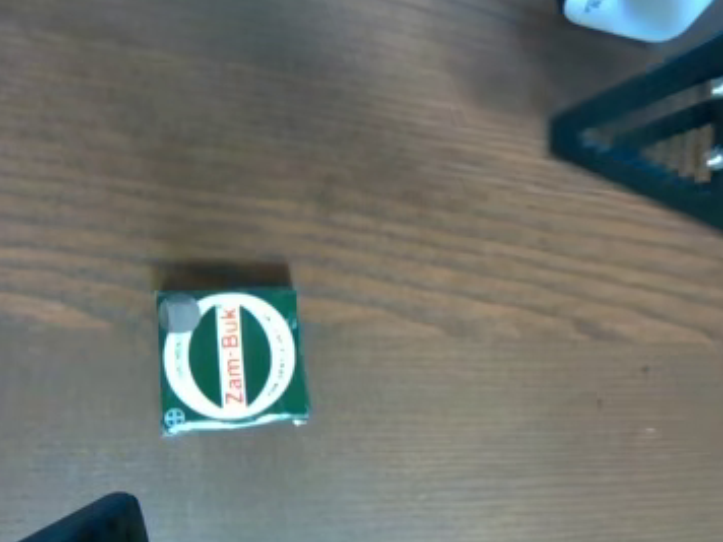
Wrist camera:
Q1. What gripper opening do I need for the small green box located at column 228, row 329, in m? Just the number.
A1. 0.060

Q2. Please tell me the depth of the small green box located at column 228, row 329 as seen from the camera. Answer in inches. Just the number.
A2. 11.6

